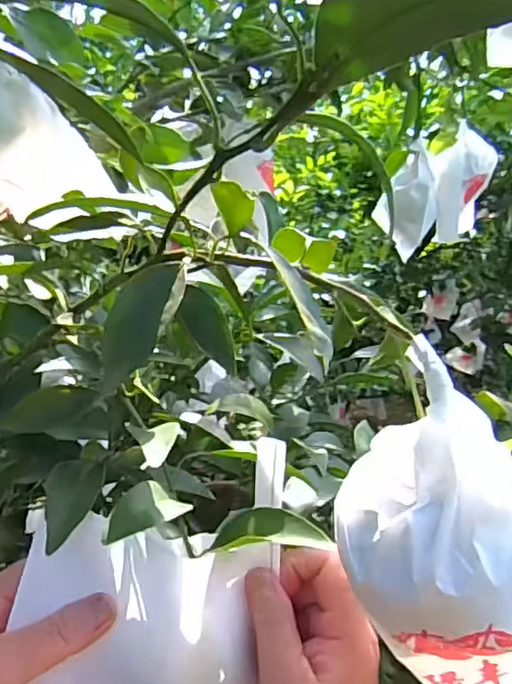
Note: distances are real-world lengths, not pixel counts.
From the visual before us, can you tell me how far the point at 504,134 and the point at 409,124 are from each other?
2.918 ft

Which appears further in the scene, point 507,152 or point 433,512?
point 507,152

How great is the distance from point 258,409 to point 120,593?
17.4cm

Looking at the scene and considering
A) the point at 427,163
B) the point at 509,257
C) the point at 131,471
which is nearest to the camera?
the point at 131,471

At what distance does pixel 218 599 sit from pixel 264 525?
0.04 metres

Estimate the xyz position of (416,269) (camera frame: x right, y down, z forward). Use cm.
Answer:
(50.2, -22.8, 185.5)

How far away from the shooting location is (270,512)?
27.6cm

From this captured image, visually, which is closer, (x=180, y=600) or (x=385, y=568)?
(x=385, y=568)

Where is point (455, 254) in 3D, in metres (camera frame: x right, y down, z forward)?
(0.606, -0.266, 1.799)

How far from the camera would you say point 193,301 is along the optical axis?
225mm

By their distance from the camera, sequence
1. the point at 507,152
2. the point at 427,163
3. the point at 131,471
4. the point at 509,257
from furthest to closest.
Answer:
the point at 509,257
the point at 507,152
the point at 427,163
the point at 131,471

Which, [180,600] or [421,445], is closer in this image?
[421,445]

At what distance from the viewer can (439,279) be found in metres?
1.84

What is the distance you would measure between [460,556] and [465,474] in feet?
0.09

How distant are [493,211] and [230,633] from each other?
1671 millimetres

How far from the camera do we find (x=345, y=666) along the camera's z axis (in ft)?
0.89

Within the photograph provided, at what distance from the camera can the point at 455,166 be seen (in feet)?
2.70

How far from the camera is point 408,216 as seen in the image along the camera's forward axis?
829mm

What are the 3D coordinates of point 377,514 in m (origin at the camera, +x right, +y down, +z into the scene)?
(0.044, 0.062, 0.212)

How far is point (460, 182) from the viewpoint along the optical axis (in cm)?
82.2

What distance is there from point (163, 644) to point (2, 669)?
68 millimetres

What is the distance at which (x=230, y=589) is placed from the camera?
28.9 cm

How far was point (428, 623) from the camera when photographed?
0.20 m
